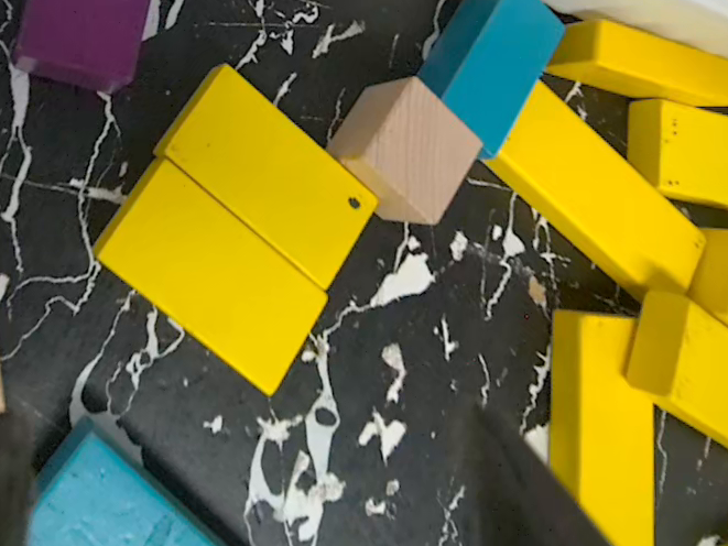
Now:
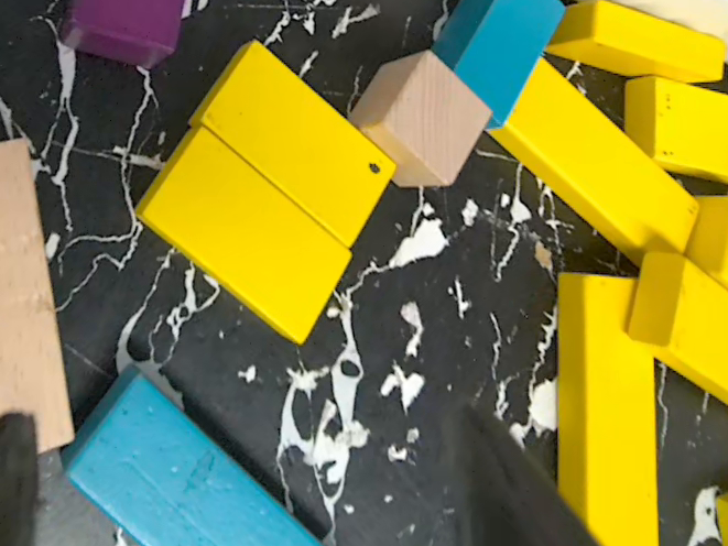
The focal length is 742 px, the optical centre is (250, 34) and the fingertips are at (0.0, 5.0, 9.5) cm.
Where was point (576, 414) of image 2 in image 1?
[569, 460]
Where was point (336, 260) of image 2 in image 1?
[310, 302]
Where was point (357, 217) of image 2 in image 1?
[334, 256]
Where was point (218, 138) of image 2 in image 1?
[183, 171]
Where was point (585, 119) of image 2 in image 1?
[584, 146]
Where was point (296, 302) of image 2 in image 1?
[266, 349]
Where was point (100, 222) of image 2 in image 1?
[54, 262]
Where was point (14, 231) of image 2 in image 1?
out of view
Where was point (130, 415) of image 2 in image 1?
[80, 478]
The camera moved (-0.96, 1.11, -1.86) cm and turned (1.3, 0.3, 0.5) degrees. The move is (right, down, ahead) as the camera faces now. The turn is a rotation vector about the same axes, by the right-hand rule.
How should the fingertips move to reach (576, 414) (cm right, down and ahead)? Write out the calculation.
Same point in image 1: (569, 460)
Lens distortion: small
With the camera's turn undone = (569, 460) rotated by (-1.3, -0.3, -0.5) degrees = (572, 479)
Shift in y = 479 - 414 = 65 px
Pixels from centre = 479 - 34 = 445 px
Depth = (focal length · move down - pixels from centre · move ahead) / shift = (742 · 1.11 - 445 · (-1.86)) / 65 = (823.62 - (-827.7)) / 65 = 1651.32 / 65 = 25.4 cm
Right of the camera ≈ 11.2 cm
Down from the camera ≈ 12.3 cm
Offset = (right, down, depth) - fingertips = (11.2, 12.3, 25.4) - (0.0, 5.0, 9.5) = (11.2, 7.3, 15.9) cm
Between the fingers? no
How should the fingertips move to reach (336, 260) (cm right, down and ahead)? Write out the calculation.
Same point in image 1: (310, 302)
Lens distortion: small
With the camera's turn undone = (310, 302) rotated by (-1.3, -0.3, -0.5) degrees = (309, 321)
Shift in y = 321 - 260 = 61 px
Pixels from centre = 321 - 34 = 287 px
Depth = (focal length · move down - pixels from centre · move ahead) / shift = (742 · 1.11 - 287 · (-1.86)) / 61 = (823.62 - (-533.82)) / 61 = 1357.44 / 61 = 22.3 cm
Right of the camera ≈ 2.6 cm
Down from the camera ≈ 6.4 cm
Offset = (right, down, depth) - fingertips = (2.6, 6.4, 22.3) - (0.0, 5.0, 9.5) = (2.6, 1.4, 12.8) cm
Between the fingers? no
